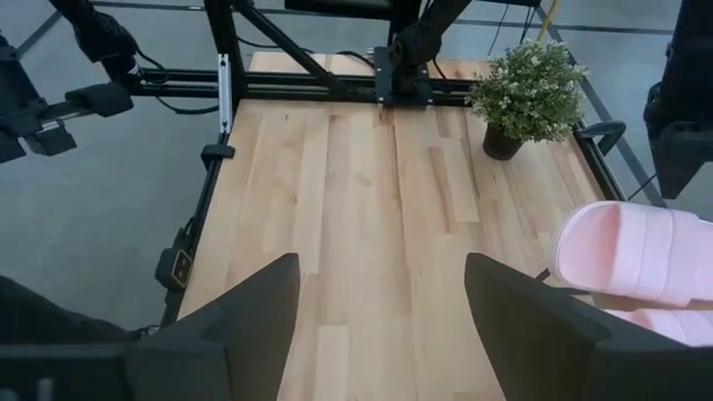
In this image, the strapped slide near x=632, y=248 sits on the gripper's right.
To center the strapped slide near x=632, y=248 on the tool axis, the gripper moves 27.9 centimetres to the right and 11.9 centimetres down.
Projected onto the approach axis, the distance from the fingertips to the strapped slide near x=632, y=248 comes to 23.7 centimetres.
